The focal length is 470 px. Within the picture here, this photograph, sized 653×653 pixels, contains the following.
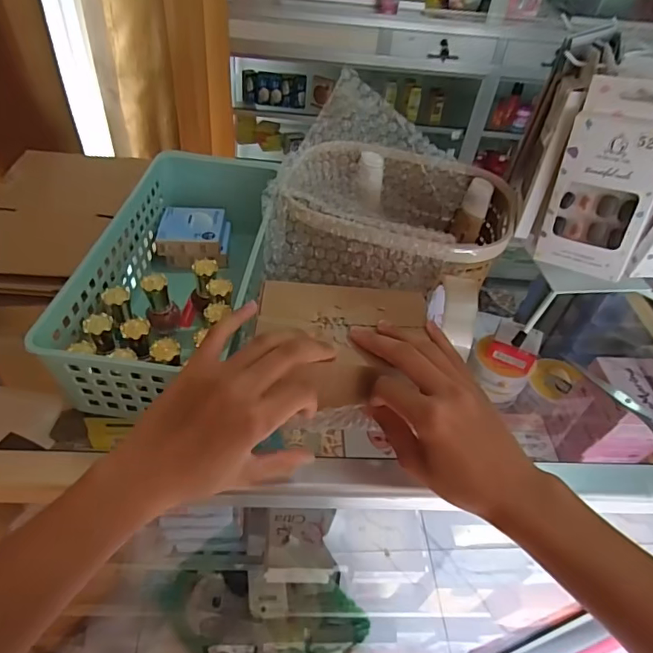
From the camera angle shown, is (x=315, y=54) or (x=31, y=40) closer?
(x=31, y=40)

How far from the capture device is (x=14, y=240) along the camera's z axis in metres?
0.513

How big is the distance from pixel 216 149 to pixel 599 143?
1303mm

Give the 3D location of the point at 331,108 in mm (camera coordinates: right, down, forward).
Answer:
(4, -220, 495)

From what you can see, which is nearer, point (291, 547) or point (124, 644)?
point (291, 547)

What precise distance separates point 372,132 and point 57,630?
1.223 m

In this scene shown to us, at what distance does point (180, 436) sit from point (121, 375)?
0.094 metres

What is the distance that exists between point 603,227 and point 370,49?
145.1 cm

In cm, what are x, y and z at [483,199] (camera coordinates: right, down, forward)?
(15.9, -12.9, 50.1)

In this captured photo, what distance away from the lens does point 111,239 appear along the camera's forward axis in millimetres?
409

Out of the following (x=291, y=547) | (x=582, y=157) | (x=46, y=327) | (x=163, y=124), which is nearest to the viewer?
(x=46, y=327)

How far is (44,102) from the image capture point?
0.632 metres

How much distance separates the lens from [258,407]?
27.5 cm

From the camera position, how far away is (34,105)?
0.622m

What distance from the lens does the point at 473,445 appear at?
0.292 meters

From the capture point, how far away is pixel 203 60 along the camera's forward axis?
1.241 meters

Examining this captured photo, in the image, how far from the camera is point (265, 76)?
65.33 inches

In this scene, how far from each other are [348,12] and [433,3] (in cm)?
32.1

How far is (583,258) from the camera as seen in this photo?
40.8 centimetres

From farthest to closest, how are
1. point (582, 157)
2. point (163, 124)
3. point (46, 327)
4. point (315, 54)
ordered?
point (315, 54) > point (163, 124) > point (582, 157) > point (46, 327)

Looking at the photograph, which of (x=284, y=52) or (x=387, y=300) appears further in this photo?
(x=284, y=52)

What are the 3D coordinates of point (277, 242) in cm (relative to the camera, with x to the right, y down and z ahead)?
(-4.5, -7.5, 43.0)

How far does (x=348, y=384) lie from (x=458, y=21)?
170.7 cm
